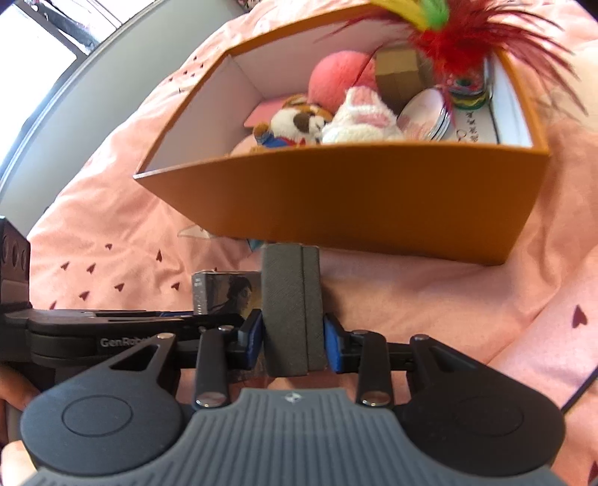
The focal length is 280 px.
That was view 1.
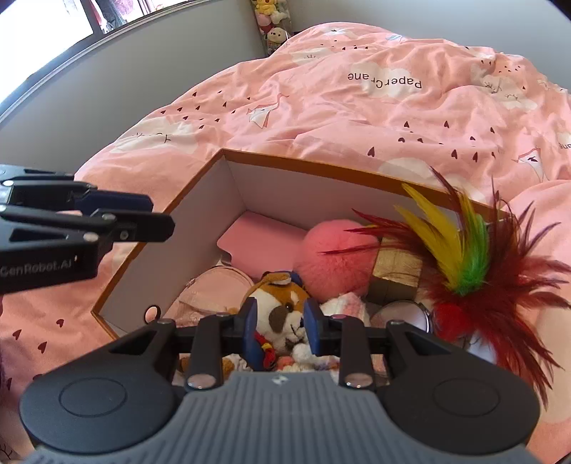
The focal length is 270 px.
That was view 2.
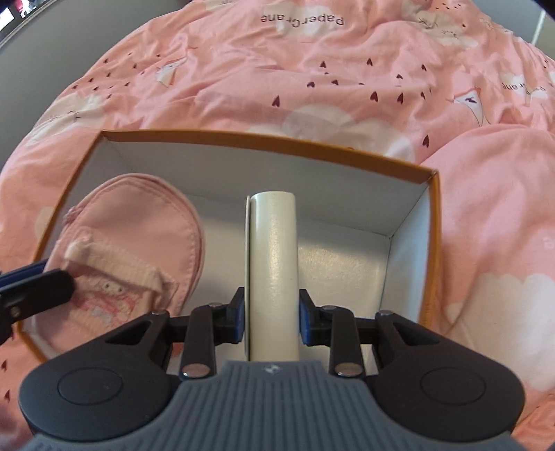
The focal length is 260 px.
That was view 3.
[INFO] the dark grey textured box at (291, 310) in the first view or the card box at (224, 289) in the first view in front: dark grey textured box
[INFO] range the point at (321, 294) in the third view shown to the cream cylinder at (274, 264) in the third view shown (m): 0.126
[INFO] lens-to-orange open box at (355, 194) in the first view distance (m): 0.147
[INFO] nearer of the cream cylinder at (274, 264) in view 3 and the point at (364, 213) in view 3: cream cylinder at (274, 264) in view 3
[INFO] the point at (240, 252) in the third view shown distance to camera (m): 0.260
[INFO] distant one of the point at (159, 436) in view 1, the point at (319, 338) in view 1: point at (319, 338) in view 1
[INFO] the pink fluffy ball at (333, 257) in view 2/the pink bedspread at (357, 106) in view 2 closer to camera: pink fluffy ball
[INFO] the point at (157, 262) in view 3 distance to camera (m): 0.123
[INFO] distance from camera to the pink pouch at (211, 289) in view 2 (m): 0.269
